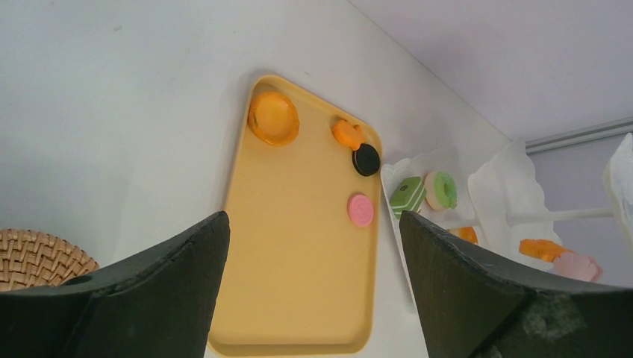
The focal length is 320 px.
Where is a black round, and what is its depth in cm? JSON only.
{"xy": [366, 159], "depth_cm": 46.4}
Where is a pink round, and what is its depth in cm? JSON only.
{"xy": [360, 209], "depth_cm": 44.3}
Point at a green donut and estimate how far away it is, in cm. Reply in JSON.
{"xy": [442, 189], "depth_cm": 53.9}
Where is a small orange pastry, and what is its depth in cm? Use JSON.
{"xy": [347, 134], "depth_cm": 44.1}
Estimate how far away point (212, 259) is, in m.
0.12
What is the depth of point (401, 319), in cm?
46.3
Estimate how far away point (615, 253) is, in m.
0.66
